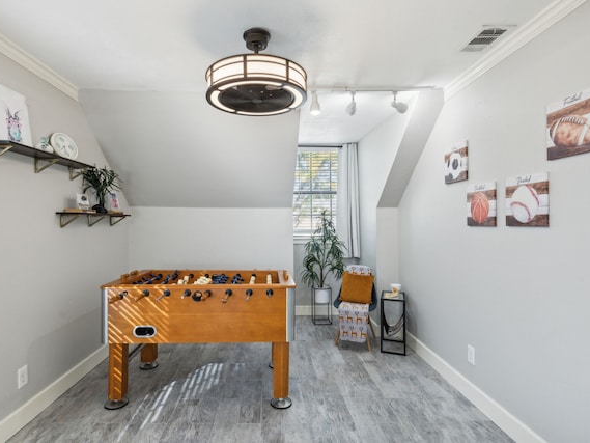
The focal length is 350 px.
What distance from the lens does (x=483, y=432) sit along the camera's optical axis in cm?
238

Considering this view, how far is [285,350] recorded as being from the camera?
2690mm

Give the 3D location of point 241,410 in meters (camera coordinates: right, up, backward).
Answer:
(-0.41, -1.43, -2.63)

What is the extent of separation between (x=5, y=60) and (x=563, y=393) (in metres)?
4.04

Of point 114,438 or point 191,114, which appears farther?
point 191,114

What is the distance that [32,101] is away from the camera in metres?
2.56

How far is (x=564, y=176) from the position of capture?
1.99 m

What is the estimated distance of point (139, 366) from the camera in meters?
3.37

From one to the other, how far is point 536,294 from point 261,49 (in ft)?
7.53

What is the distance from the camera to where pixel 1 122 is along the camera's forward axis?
85.9 inches

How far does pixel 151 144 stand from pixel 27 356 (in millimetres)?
2191

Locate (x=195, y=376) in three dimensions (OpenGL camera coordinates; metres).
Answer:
(-0.92, -1.43, -3.20)

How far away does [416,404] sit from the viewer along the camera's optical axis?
8.99 feet

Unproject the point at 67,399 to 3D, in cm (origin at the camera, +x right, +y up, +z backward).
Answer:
(-181, -142, -272)

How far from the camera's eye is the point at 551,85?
6.83 ft

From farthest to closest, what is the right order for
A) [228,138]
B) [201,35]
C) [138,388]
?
[228,138], [138,388], [201,35]

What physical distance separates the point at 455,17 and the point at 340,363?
3.04 m

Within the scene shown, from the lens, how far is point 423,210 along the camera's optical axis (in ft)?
12.0

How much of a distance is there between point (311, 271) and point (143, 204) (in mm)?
2386

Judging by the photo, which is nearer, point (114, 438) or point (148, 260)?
point (114, 438)

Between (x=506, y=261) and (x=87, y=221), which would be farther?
(x=87, y=221)

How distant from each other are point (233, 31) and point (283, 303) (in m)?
1.87

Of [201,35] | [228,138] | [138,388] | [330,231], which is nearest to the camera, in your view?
[201,35]
